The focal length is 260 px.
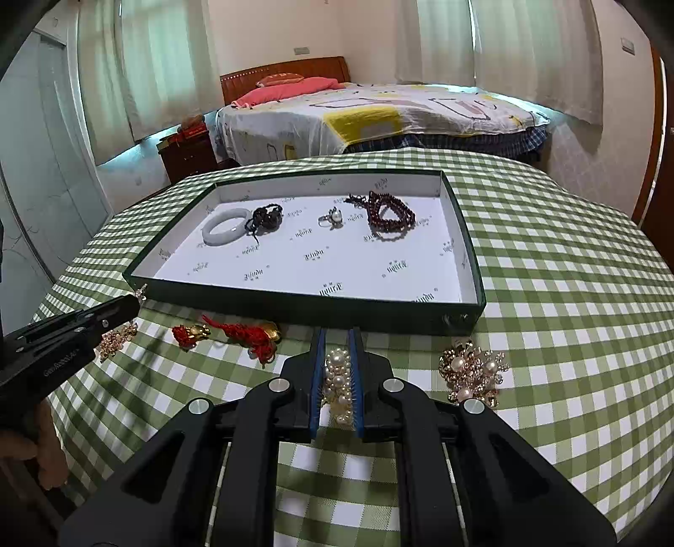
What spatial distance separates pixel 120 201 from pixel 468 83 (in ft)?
10.27

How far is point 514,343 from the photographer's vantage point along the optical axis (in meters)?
0.15

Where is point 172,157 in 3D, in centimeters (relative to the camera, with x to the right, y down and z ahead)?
(-134.1, -92.9, 166.2)

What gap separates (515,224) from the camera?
249 millimetres

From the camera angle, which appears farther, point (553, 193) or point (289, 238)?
point (553, 193)

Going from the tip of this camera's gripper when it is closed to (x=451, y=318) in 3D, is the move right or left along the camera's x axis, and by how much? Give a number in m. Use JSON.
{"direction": "right", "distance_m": 0.069}

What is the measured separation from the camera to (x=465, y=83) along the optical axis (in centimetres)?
125.6

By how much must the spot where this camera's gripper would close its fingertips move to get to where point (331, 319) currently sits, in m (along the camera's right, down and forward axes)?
(-0.005, -0.005, 0.041)

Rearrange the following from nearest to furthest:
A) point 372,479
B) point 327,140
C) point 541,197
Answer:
point 372,479 < point 541,197 < point 327,140

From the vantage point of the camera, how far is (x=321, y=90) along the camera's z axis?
5.948 feet

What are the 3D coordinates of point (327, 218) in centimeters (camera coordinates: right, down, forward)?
(-1.0, -5.8, 28.0)

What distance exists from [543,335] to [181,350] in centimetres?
28.3

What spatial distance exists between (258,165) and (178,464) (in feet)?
1.80

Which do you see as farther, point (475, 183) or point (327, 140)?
point (327, 140)

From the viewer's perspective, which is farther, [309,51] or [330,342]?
[309,51]

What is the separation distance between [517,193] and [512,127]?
0.93 meters

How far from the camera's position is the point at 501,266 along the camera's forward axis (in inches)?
7.99

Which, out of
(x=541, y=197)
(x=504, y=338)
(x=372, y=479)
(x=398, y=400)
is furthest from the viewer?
(x=541, y=197)

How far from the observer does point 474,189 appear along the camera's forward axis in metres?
0.31

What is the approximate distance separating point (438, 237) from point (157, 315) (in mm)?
288

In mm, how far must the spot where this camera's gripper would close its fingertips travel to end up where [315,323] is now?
53

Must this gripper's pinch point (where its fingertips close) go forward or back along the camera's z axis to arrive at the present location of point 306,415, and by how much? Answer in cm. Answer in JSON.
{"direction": "back", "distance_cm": 6.1}

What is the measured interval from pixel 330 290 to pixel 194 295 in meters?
0.11

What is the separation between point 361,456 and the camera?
4.45 inches

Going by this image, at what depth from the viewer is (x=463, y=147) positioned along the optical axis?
0.75 metres

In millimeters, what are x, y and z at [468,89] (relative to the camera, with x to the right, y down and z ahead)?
(901, -1255, 1289)

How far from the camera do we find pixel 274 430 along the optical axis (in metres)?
0.06
